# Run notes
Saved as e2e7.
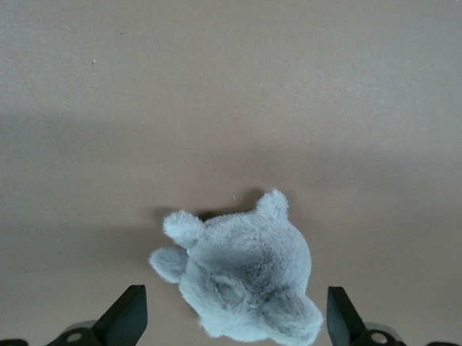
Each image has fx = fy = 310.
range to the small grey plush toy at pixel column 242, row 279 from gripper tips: 20 mm
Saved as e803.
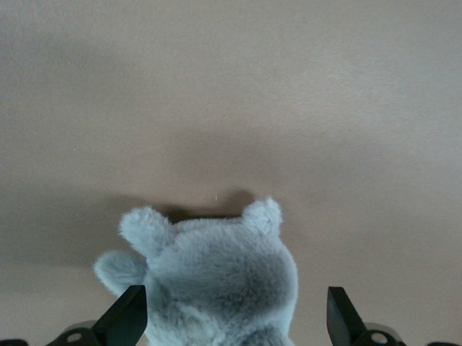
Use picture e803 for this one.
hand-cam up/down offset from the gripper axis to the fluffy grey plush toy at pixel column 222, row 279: up: 19 mm
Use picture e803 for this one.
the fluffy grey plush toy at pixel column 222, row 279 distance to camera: 147 mm
